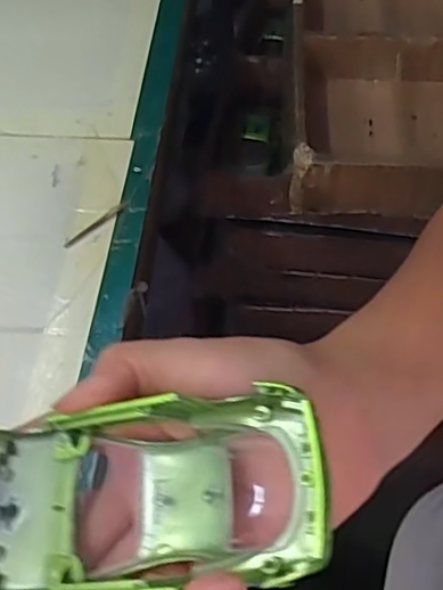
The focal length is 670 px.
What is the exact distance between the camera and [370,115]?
0.526 meters

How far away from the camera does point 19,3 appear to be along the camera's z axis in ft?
1.570

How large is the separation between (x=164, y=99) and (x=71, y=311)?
158 mm

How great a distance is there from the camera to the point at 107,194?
380 mm

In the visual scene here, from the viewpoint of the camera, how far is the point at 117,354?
22.7 centimetres

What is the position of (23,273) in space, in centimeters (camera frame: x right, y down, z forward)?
(-10.2, -1.2, 35.5)

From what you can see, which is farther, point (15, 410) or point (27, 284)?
point (27, 284)

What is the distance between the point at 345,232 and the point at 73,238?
25.0cm

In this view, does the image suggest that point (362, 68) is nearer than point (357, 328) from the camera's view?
No

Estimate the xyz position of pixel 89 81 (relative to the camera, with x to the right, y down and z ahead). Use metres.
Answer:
(-0.087, -0.141, 0.434)

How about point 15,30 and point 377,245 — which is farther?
point 377,245

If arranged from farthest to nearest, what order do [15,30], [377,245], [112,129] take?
[377,245] > [15,30] > [112,129]

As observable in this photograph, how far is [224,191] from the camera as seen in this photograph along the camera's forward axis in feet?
1.751

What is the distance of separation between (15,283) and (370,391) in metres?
0.200

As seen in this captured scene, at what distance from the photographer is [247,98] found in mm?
590

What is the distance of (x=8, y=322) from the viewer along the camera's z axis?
0.339 meters

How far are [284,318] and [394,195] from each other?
0.212 meters

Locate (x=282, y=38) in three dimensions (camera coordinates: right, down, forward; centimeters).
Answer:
(5.9, -24.6, 61.5)

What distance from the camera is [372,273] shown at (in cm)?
56.7

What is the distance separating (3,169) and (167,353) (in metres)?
0.222

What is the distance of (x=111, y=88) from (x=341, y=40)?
212 mm

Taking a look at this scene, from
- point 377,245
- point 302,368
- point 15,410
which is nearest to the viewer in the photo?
point 302,368

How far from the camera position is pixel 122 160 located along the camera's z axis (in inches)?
15.52
